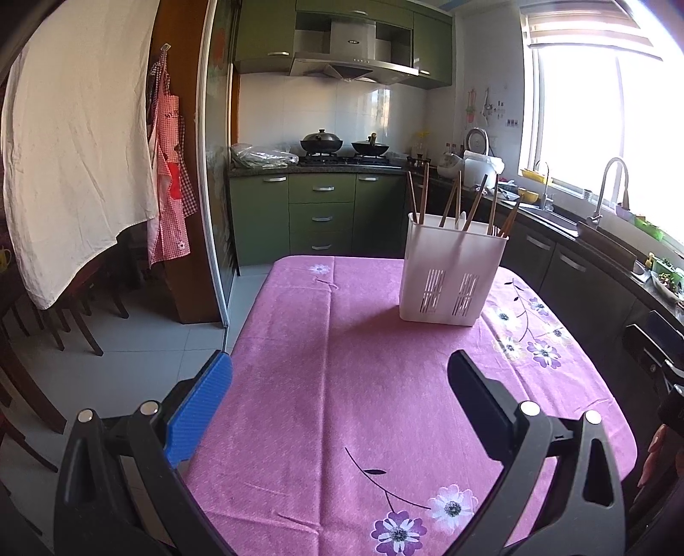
How far from the camera would you say the point at (428, 122) is? [m] Roughly is fine.
2.1 m
Is the camera more than 4 m away from the point at (391, 110)?
no
Depth of the point at (461, 96) from the viewer? [m] Roughly is fine.
1.6 m
distance from camera to the point at (290, 250)? [m] Roughly is fine.
1.9 m
How far is the point at (282, 85) from where the picture was taken? [m] Roughly is fine.
1.7 m
Estimate depth: the point at (255, 275). [m] Roughly is fine.
1.9 m
